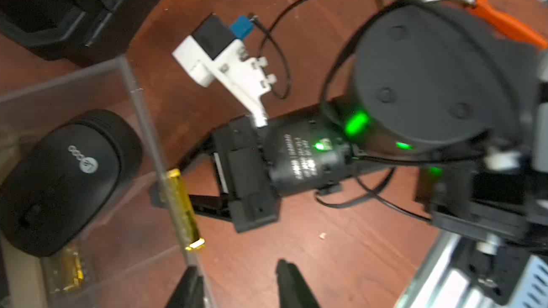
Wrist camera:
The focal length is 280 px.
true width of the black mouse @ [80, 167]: 5.7 centimetres.
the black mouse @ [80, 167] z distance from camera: 17.8 centimetres.
